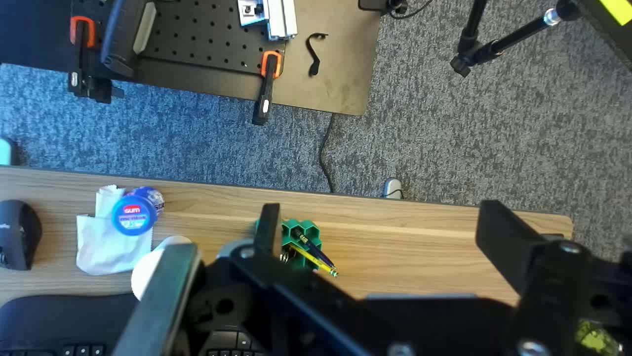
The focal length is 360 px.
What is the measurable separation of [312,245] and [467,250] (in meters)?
0.332

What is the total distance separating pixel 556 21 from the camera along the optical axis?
392mm

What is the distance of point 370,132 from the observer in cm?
134.6

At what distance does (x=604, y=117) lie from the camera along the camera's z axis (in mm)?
1497

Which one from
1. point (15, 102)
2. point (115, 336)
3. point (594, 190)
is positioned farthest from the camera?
point (594, 190)

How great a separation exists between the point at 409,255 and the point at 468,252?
0.126m

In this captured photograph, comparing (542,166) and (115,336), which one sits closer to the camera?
(115,336)

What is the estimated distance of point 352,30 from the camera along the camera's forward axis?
1.950 ft

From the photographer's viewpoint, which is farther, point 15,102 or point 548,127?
point 548,127

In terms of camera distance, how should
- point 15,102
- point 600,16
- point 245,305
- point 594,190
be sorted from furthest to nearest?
point 594,190 → point 15,102 → point 600,16 → point 245,305

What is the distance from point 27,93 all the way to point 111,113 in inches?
9.71

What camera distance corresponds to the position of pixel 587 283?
0.092 metres

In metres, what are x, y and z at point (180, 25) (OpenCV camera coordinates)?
(-0.199, -0.226, 0.538)

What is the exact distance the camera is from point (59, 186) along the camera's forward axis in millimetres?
545

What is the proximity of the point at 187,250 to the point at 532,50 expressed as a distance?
163.2cm

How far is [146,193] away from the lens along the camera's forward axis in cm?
52.4

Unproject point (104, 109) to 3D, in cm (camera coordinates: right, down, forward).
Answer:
(-69.9, -22.8, 120.3)

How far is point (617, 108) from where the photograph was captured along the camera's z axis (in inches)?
59.22

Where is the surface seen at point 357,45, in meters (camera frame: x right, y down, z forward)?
(0.070, -0.219, 0.599)

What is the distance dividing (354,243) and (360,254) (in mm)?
25

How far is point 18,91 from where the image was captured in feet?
3.742

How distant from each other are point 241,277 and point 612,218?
1.983m
